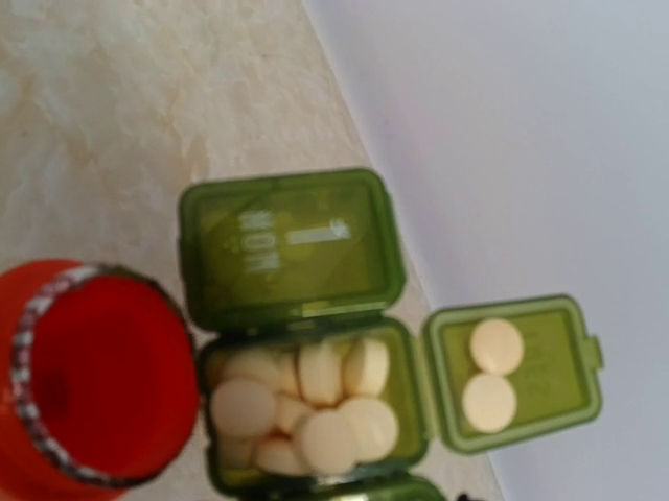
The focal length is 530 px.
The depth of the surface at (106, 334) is 10 centimeters.
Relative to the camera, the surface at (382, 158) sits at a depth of 48 centimeters.
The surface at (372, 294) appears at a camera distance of 10 centimeters.
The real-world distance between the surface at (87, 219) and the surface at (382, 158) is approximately 31 centimeters.
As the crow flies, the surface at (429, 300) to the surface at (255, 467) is 43 centimeters.
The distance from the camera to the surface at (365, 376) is 9 centimeters.
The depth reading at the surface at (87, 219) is 21 centimeters.
